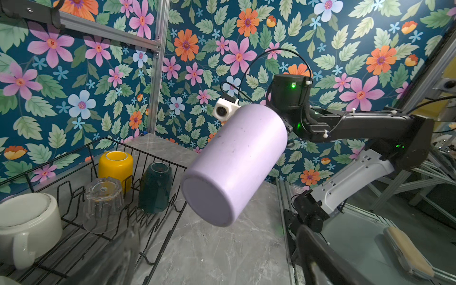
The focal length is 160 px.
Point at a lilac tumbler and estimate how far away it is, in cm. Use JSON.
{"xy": [234, 163], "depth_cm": 14.9}
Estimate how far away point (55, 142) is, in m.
0.470
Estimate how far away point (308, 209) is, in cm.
46.4
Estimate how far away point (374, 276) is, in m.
0.495
